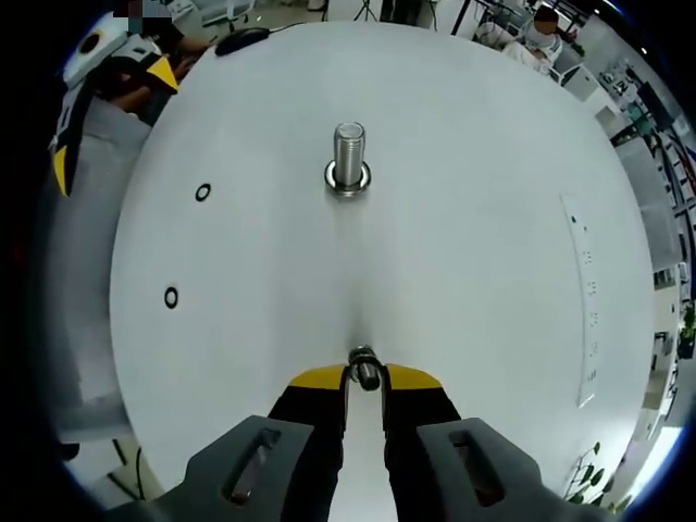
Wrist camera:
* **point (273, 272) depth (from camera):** 16.4 centimetres
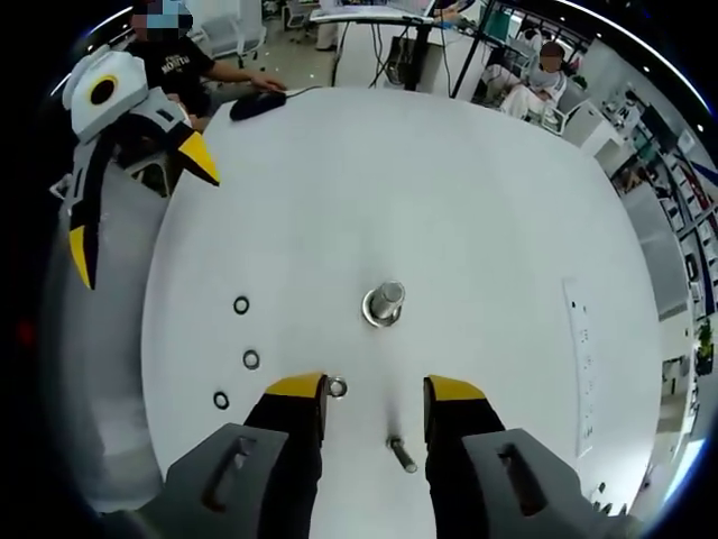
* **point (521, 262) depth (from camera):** 26.1 centimetres
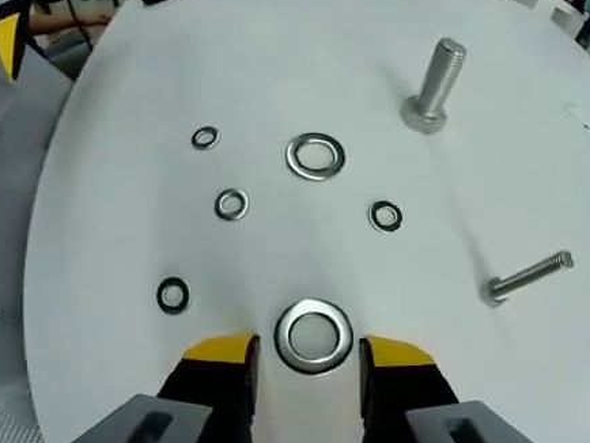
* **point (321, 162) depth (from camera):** 16.5 centimetres
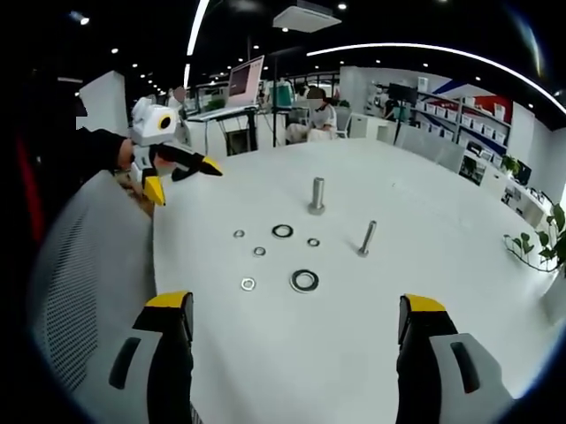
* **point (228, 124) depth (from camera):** 176.0 centimetres
